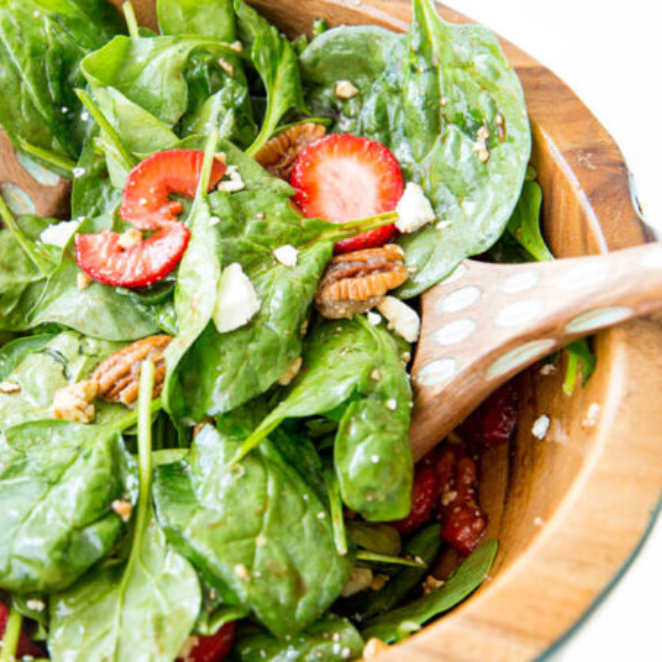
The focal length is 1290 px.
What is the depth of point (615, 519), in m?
0.289
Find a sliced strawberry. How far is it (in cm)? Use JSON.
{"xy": [348, 184], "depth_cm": 35.1}
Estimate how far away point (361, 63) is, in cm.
36.5
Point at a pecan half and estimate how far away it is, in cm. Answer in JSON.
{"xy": [360, 281], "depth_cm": 33.1}
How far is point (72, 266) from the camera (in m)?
0.346
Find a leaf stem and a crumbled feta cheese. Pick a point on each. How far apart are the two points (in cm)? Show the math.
Leaf stem: at (142, 466), depth: about 31.9 cm
Crumbled feta cheese: at (234, 300), depth: about 31.3 cm
Gap across the image: about 4.7 cm
Depth gap = 31.9 - 31.3 = 0.6 cm
Distance = sqrt(gap across the image^2 + depth gap^2) = sqrt(4.7^2 + 0.6^2) = 4.7 cm
